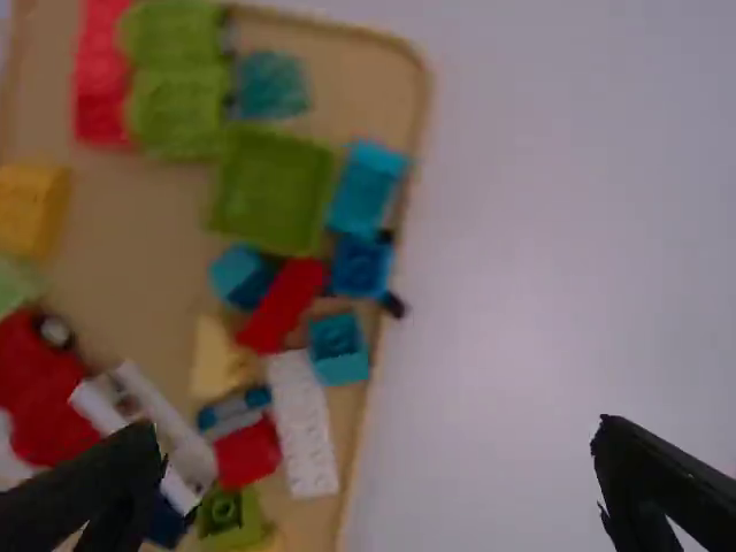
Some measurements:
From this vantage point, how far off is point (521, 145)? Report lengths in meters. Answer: 0.294
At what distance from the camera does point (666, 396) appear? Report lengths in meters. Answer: 0.301
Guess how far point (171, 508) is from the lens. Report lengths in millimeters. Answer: 267
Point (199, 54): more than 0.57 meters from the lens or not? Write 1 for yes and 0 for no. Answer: 0
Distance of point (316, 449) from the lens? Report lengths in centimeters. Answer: 29.1
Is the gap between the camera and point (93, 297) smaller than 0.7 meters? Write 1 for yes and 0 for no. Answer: 1
